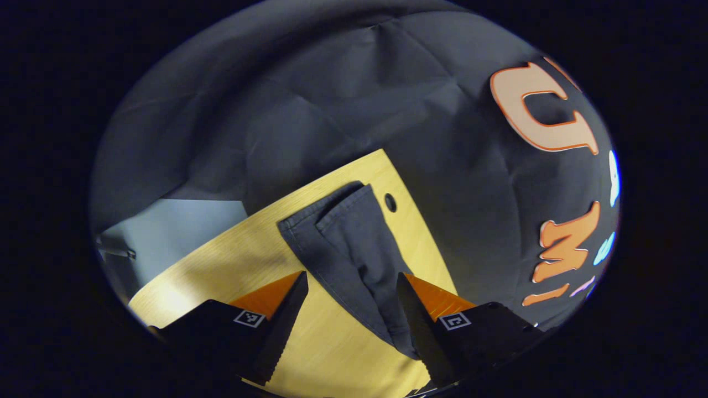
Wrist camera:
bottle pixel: not visible
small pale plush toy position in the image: can't see any small pale plush toy
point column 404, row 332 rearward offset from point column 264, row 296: 6 inches
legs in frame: YES
